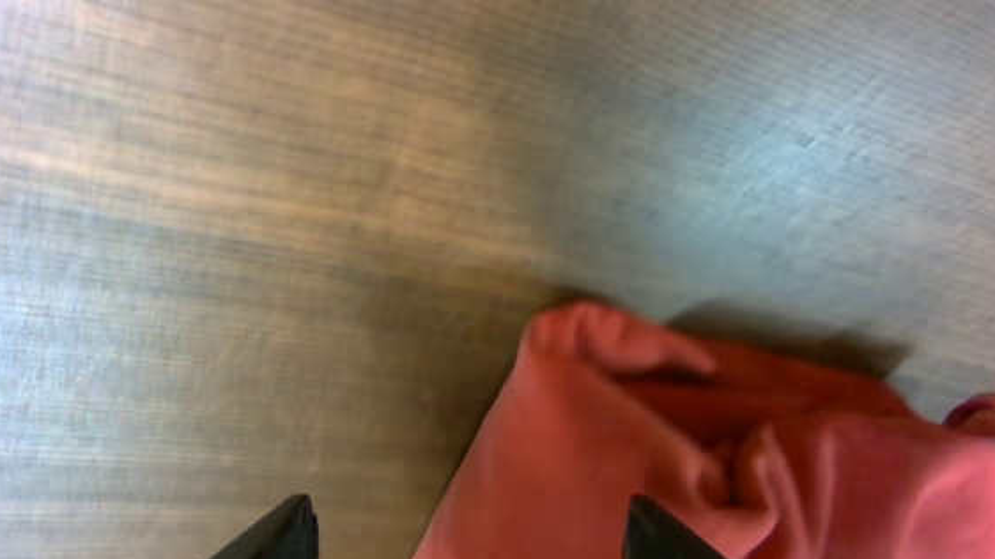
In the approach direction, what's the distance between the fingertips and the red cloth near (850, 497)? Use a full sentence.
In the gripper's forward direction, the gap from the tips to the red cloth measures 0.038 m.
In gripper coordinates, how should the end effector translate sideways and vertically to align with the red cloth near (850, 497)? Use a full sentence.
To line the gripper up with the red cloth near (850, 497) in its own frame, it should move 0.095 m to the right and 0.030 m down.
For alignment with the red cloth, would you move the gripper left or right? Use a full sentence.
To center on the red cloth, the arm must translate right.
